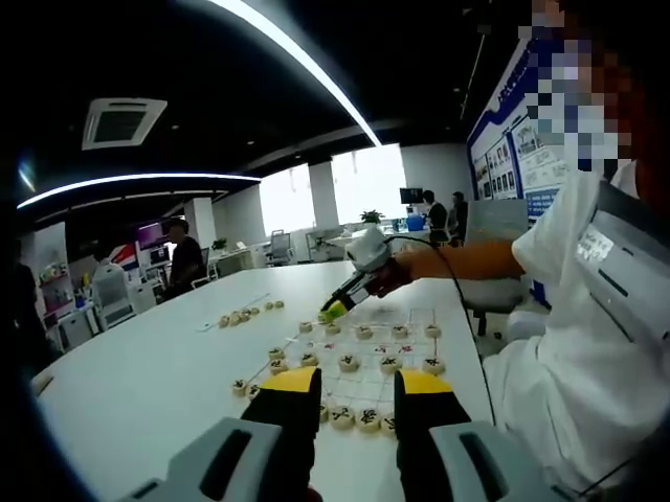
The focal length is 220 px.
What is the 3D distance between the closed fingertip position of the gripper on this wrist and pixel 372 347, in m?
0.224

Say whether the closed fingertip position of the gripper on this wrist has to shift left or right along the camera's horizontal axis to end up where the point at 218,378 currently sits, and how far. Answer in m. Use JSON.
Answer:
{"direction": "left", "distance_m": 0.209}

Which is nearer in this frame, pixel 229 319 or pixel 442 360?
pixel 442 360

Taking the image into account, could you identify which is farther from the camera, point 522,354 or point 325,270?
point 325,270

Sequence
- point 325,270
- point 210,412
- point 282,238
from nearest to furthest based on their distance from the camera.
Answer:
point 210,412 → point 325,270 → point 282,238

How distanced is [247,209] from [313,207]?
2.115m

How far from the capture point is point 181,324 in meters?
0.505

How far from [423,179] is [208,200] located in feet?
19.586

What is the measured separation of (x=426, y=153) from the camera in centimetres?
421.1

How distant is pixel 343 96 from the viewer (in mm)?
2103

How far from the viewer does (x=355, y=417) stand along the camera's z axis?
0.196m

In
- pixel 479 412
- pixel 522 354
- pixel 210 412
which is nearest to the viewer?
pixel 479 412

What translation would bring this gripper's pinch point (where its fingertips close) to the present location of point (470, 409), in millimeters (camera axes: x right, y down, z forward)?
(127, 93, 51)

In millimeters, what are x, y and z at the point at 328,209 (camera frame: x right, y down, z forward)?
(-559, -1475, 5124)

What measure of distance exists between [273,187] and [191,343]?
19.331ft

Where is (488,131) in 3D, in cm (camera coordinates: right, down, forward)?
(207.4, -213.9, 239.8)

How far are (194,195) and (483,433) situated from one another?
23.261ft

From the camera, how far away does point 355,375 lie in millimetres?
273

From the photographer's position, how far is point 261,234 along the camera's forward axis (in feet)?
18.850

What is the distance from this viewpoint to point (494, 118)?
2028 mm

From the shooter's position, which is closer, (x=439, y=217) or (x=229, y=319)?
(x=229, y=319)

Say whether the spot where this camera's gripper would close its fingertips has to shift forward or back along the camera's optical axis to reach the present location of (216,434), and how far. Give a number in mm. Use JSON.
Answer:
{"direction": "back", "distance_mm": 78}

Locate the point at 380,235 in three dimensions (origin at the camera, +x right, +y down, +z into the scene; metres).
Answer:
(0.056, -0.071, 0.431)

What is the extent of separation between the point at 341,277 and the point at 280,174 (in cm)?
558.9

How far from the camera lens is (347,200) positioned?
4943 millimetres

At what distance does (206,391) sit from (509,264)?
23.61 inches

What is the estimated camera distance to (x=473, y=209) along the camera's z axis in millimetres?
1354
